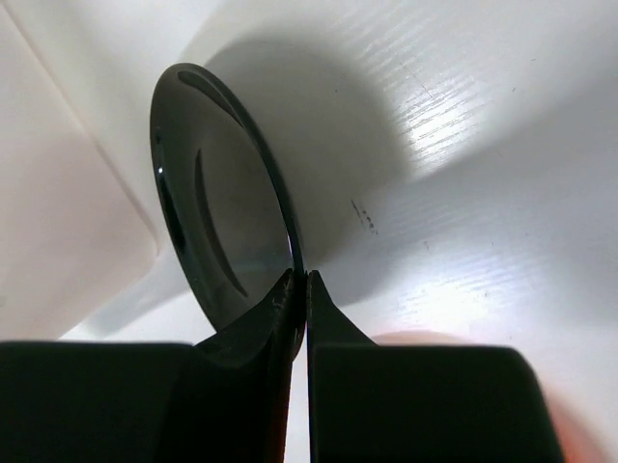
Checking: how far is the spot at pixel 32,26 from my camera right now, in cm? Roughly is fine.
Around 26 cm.
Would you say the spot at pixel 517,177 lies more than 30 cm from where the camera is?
No.
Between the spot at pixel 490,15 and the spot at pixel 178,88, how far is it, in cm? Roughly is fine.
Around 14 cm.
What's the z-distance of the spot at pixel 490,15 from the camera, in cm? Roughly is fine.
Around 13 cm.
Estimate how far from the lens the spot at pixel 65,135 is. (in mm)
Around 262 mm.
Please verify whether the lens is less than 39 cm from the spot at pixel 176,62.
Yes.
